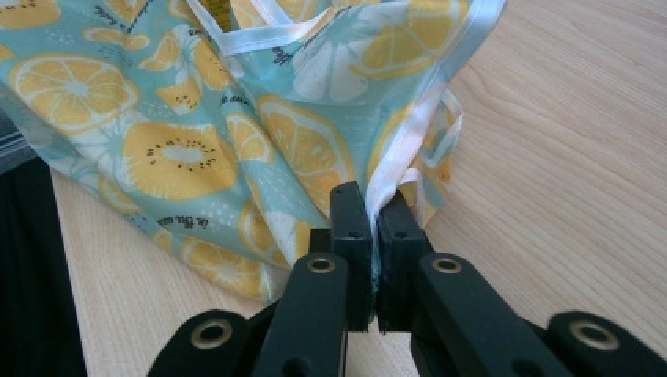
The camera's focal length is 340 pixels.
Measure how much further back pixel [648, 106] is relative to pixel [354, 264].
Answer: That's about 121 millimetres.
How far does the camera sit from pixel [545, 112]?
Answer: The camera is 201 millimetres from pixel [545, 112].
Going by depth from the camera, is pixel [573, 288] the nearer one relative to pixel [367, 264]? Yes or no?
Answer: No.
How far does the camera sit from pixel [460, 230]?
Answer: About 160 millimetres.
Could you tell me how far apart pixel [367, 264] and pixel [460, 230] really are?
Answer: Roughly 96 millimetres in a straight line.
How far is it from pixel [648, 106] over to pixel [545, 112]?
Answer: About 60 millimetres apart.
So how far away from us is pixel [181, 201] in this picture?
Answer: About 135 millimetres.
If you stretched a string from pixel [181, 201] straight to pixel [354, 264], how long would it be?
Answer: Somewhere around 87 millimetres.
